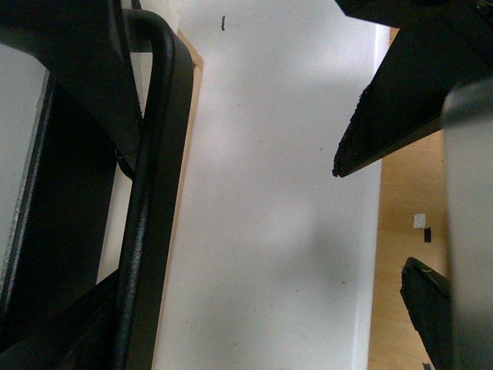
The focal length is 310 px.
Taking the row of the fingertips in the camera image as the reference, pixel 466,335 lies below it.
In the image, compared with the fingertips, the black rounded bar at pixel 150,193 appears higher.
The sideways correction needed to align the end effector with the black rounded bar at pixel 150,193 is 34 millimeters to the left.
